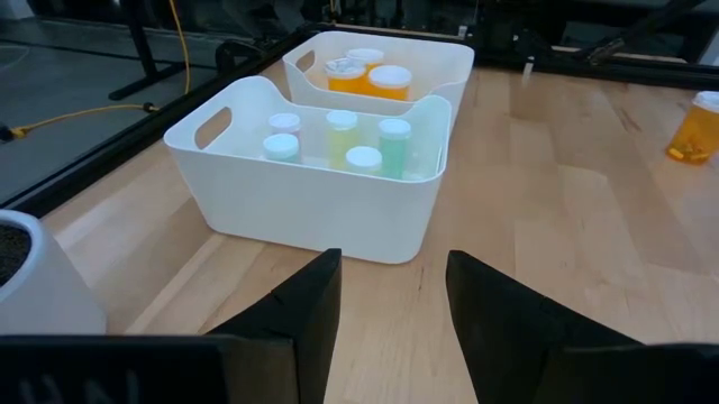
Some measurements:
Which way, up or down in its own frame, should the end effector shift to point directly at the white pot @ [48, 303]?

down

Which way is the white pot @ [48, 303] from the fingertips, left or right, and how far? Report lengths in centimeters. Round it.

left by 16 centimeters

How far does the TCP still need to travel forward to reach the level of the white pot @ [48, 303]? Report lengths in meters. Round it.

~0.05 meters

